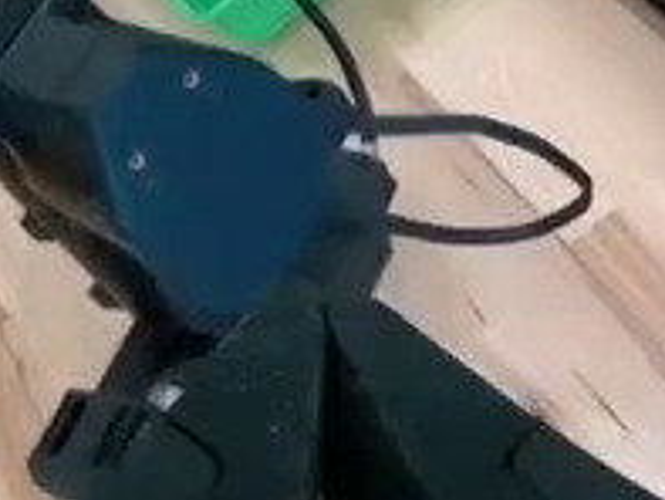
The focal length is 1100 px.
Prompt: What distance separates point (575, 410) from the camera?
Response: Approximately 43.1 centimeters

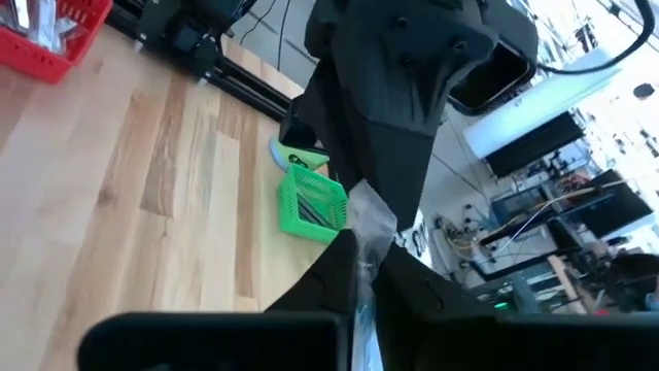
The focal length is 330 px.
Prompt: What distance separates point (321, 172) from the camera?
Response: Approximately 72.0 centimeters

